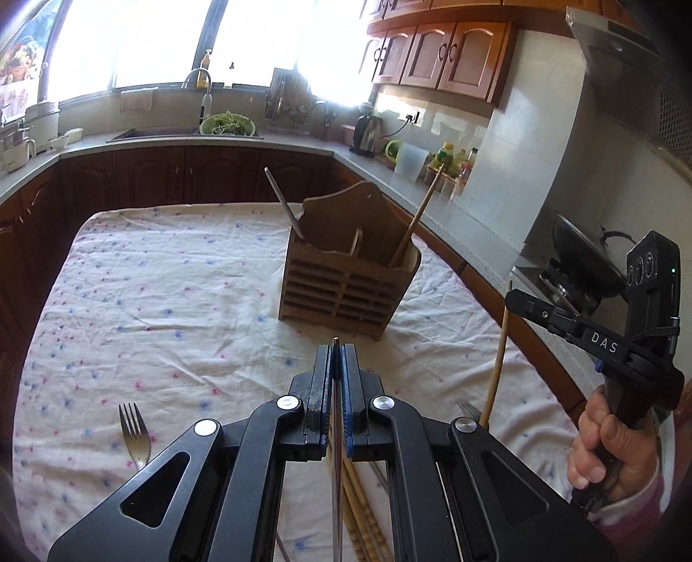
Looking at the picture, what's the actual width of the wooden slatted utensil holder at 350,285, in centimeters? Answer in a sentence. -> Measured across, the wooden slatted utensil holder at 350,285 comes to 14.5 centimeters.
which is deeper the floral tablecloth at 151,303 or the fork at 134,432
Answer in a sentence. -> From the camera's viewpoint, the farther of the floral tablecloth at 151,303 and the fork at 134,432 is the floral tablecloth.
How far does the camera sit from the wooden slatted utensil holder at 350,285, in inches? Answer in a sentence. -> The wooden slatted utensil holder at 350,285 appears at a camera distance of 12.2 inches.
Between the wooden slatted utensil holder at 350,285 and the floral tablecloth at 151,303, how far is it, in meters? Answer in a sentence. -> Going straight from the floral tablecloth at 151,303 to the wooden slatted utensil holder at 350,285 covers 0.265 meters.
